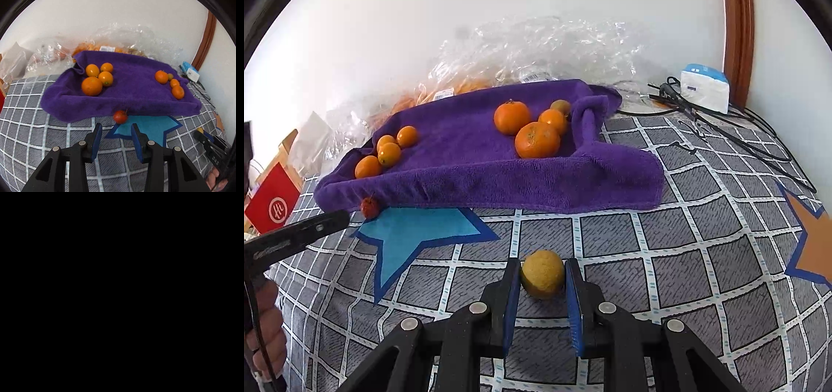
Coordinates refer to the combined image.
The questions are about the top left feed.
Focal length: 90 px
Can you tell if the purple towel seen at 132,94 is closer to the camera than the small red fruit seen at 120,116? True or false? false
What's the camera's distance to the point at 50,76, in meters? 0.185 m
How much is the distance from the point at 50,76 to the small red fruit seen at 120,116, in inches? 8.1 in
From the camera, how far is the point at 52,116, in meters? 0.132 m
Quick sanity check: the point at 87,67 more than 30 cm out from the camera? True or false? false
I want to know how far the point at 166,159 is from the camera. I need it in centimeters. 6.2 cm
